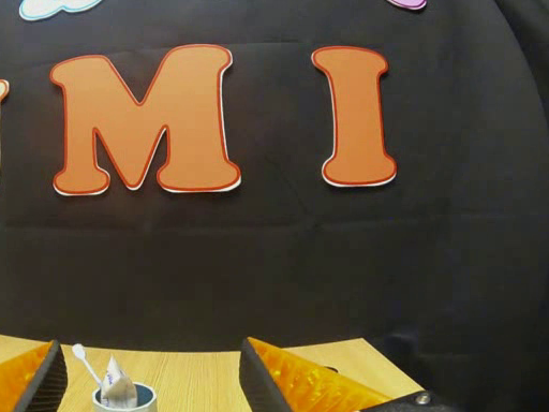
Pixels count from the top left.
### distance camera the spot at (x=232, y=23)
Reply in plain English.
The spot at (x=232, y=23) has a depth from the camera of 588 mm.

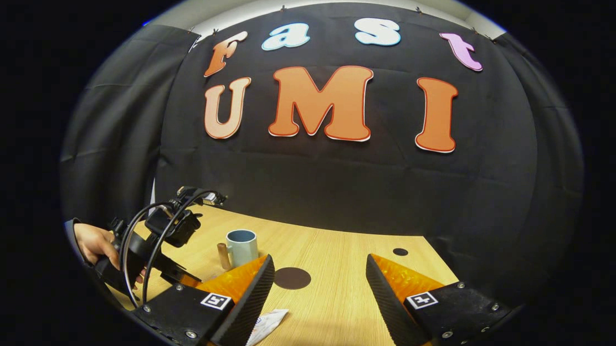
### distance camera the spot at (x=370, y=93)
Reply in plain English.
The spot at (x=370, y=93) has a depth from the camera of 506 mm.

